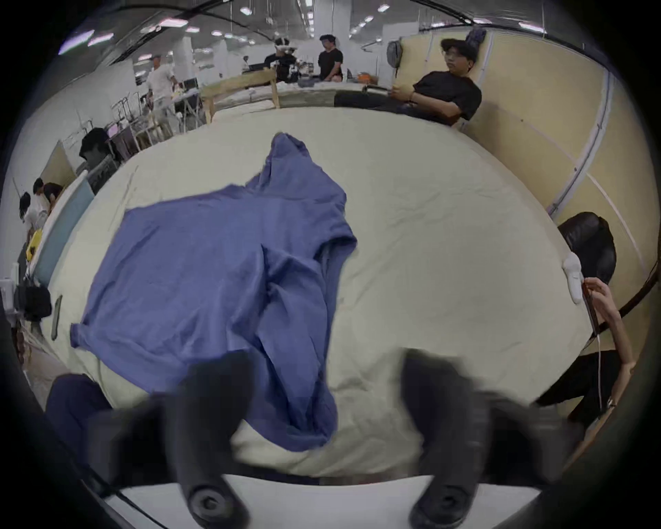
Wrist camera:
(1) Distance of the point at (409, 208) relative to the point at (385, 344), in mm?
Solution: ~236 mm
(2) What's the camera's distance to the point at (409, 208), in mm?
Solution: ~319 mm
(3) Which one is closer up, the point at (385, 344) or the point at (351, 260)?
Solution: the point at (385, 344)
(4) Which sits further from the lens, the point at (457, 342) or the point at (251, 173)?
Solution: the point at (251, 173)
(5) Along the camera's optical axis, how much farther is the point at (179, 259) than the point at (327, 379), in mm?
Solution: ~75 mm
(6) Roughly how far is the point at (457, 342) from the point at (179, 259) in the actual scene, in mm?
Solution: ~414 mm
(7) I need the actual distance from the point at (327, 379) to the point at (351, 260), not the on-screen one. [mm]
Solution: ~150 mm
